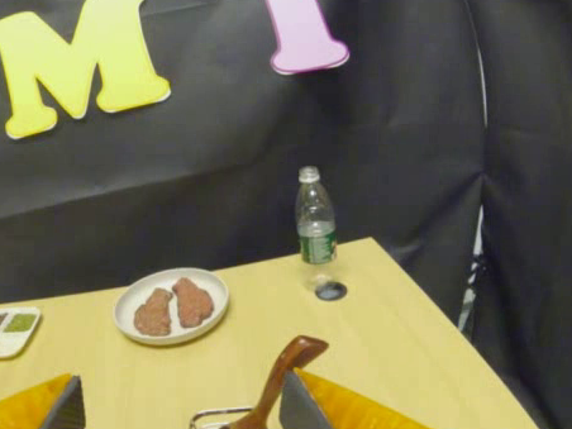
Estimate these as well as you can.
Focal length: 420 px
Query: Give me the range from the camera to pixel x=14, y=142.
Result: 71.0 centimetres
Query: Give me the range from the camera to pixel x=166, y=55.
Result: 75.7 centimetres
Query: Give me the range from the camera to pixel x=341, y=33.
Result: 81.9 centimetres
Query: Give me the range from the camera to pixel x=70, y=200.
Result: 76.8 centimetres
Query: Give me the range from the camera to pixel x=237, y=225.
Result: 87.8 centimetres
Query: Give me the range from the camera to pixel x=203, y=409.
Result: 45.2 centimetres
